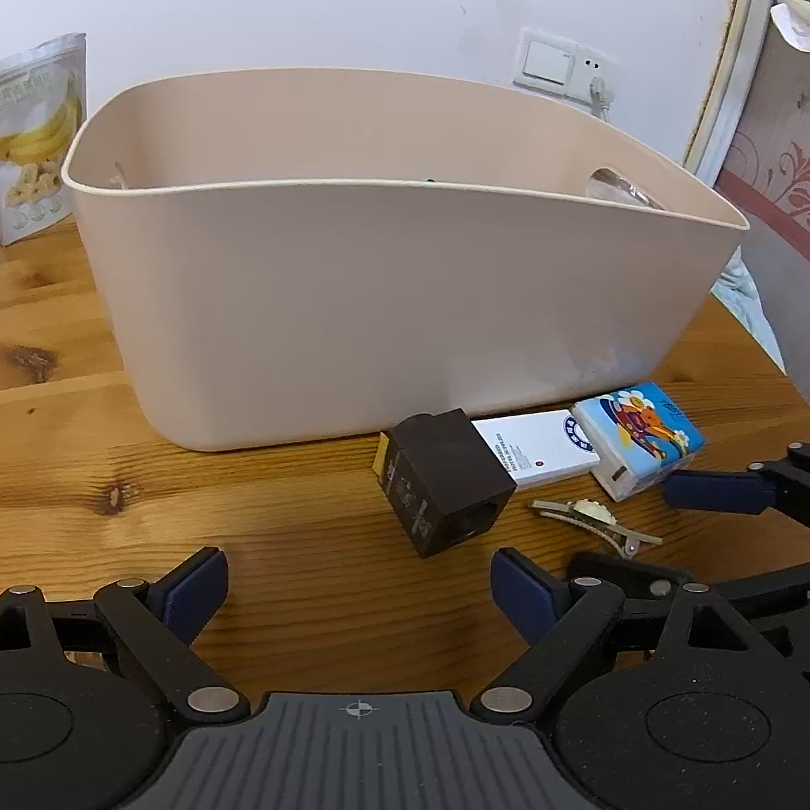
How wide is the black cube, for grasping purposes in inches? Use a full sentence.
In reality, the black cube is 1.6 inches wide.

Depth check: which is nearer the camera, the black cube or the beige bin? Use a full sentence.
Of the black cube and the beige bin, the shallower in depth is the beige bin.

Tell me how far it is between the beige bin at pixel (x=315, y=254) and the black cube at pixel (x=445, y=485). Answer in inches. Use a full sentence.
The vector from the beige bin at pixel (x=315, y=254) to the black cube at pixel (x=445, y=485) has a length of 3.4 inches.

